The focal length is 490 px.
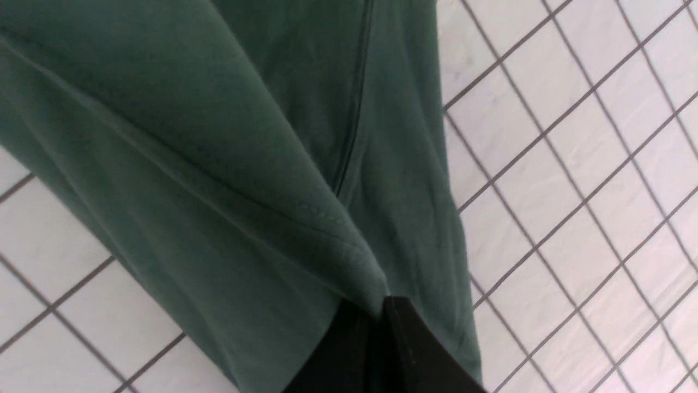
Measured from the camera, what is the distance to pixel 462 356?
27.8 cm

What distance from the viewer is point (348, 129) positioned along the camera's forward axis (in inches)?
9.49

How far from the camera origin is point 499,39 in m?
0.27

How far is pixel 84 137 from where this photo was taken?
0.20 m

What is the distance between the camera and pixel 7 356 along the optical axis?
0.21 m

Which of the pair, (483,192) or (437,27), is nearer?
(437,27)

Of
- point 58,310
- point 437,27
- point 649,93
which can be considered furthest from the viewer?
point 649,93

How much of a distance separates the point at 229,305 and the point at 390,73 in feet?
0.44

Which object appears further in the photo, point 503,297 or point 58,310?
point 503,297

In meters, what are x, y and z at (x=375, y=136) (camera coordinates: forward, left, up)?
(0.245, -0.008, 0.034)

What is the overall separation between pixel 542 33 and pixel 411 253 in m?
0.14

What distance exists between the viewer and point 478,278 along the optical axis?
279mm

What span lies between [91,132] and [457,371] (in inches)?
6.83

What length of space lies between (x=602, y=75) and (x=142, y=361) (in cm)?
29.0

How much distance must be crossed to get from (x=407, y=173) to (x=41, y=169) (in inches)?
6.45

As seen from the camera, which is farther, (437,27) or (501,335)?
(501,335)

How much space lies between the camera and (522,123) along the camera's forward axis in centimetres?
27.7

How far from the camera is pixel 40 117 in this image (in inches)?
7.64

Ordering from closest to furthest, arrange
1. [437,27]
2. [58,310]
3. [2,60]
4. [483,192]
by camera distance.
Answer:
[2,60] < [58,310] < [437,27] < [483,192]

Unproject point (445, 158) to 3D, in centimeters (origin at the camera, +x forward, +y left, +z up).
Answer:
(26.2, -4.6, 2.5)

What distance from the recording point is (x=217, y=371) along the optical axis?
0.24 m

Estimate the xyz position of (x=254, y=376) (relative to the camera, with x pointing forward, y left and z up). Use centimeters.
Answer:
(23.5, 4.9, -8.1)
